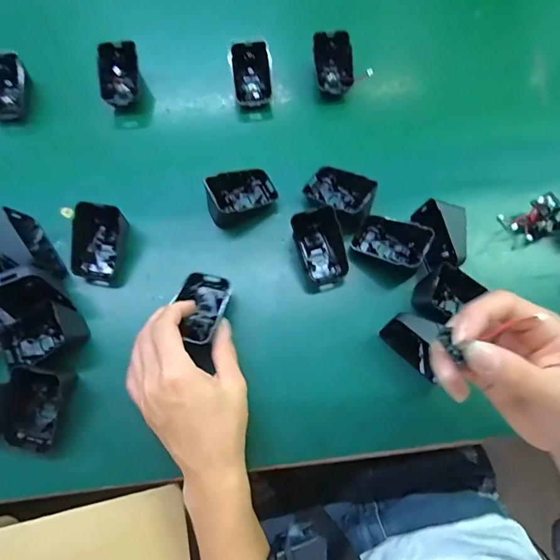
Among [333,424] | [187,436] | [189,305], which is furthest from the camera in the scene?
[333,424]

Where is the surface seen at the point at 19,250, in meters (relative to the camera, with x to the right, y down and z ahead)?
(-0.231, -0.026, 0.360)

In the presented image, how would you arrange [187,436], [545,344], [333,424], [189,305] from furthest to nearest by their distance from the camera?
1. [333,424]
2. [189,305]
3. [187,436]
4. [545,344]

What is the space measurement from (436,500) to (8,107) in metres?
0.64

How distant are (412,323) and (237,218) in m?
0.20

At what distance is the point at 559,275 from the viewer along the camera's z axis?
0.41 m

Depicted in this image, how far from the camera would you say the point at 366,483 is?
44.3 cm

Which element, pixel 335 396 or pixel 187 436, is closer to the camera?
pixel 187 436

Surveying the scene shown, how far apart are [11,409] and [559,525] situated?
0.43 m

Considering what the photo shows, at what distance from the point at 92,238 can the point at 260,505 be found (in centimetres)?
33.4

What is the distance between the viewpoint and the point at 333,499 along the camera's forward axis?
0.44 meters

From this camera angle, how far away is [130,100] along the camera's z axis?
1.498ft

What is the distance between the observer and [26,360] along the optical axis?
357mm

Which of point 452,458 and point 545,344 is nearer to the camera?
point 545,344

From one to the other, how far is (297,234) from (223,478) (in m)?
0.21

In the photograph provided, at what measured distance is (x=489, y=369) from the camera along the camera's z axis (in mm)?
239

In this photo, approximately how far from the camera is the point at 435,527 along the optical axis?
1.373 ft

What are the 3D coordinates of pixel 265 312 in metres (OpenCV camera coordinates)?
(-0.014, 0.032, 0.404)

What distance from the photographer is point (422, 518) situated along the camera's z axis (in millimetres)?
426

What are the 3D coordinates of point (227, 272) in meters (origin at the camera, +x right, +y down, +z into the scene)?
(-0.051, -0.007, 0.397)

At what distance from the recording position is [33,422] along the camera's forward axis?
34.4 cm
